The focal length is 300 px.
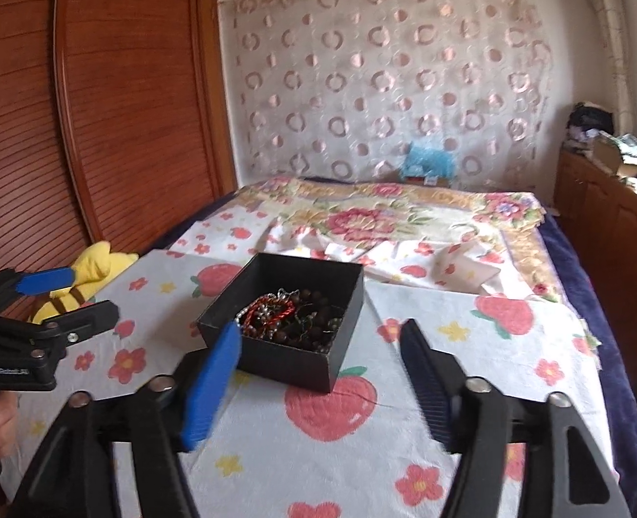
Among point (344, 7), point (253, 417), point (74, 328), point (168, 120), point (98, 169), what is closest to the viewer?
point (74, 328)

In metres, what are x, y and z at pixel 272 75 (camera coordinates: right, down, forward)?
(-0.339, -1.331, 1.887)

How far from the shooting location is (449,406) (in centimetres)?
6.7

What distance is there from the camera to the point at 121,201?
88.3 cm

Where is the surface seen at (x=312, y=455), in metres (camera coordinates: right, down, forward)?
(-0.005, 0.152, 0.197)

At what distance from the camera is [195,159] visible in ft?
4.02

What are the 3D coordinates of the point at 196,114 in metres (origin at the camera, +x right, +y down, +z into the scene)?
(-0.555, -0.648, 1.168)

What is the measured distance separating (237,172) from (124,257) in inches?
73.56

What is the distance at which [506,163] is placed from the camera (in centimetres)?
167.2

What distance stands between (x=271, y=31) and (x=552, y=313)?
2.29 meters

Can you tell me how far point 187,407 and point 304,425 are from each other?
18.4cm

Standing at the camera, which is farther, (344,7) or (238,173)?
(238,173)

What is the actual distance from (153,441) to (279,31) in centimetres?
233.8

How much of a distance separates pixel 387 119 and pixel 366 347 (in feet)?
6.28

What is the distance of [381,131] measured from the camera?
190.2 cm

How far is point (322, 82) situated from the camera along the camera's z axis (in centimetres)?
182.4

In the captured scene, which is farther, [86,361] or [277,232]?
[277,232]

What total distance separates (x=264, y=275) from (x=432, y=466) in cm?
27.2

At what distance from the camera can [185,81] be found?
1.05m

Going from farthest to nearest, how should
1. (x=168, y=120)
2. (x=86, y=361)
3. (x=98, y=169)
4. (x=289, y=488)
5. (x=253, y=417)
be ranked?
(x=168, y=120) → (x=98, y=169) → (x=86, y=361) → (x=253, y=417) → (x=289, y=488)

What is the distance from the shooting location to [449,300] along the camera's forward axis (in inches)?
13.06

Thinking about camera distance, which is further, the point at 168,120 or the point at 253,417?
the point at 168,120

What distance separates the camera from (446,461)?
0.576 feet
